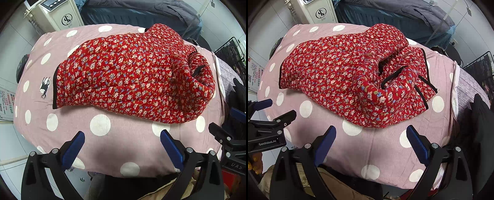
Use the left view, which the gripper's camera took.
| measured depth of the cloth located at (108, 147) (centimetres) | 30.4 |
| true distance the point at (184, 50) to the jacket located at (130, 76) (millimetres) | 295 |
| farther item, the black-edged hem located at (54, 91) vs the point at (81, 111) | point at (81, 111) |
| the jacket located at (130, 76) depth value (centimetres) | 23.4 |
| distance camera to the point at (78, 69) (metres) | 0.203 |
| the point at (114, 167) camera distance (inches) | 11.5 |
